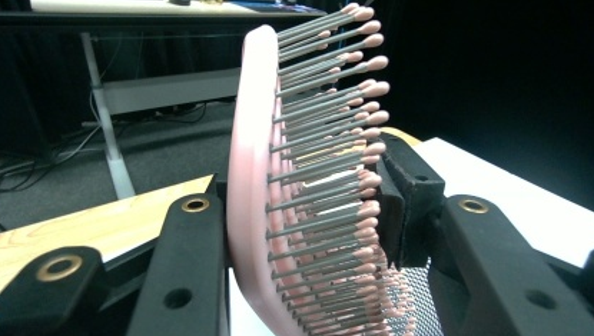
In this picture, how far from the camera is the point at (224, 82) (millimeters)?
From the lens, the point at (224, 82) is about 1640 millimeters away.
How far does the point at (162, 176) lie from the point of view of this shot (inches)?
From where the picture was taken, the point at (162, 176) is about 56.7 inches away.
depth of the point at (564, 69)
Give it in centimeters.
Along the camera's viewing axis, the point at (564, 69) is 86.1 centimeters out.
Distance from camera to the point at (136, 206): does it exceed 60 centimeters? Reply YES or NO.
NO
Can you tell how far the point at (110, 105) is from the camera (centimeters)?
The point at (110, 105) is at a depth of 137.5 centimeters.
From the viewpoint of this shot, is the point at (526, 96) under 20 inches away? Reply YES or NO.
NO
